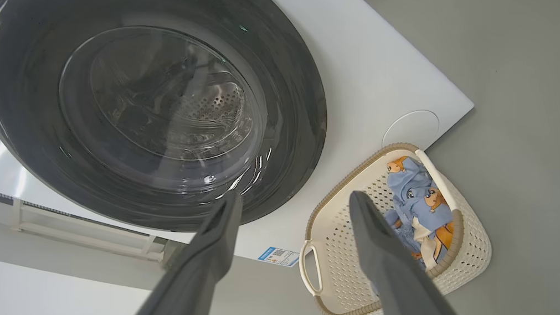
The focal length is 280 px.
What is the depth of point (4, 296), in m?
1.196
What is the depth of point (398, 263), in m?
0.077
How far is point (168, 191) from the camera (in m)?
0.527
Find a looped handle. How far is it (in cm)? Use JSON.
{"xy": [313, 290], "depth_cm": 47.4}
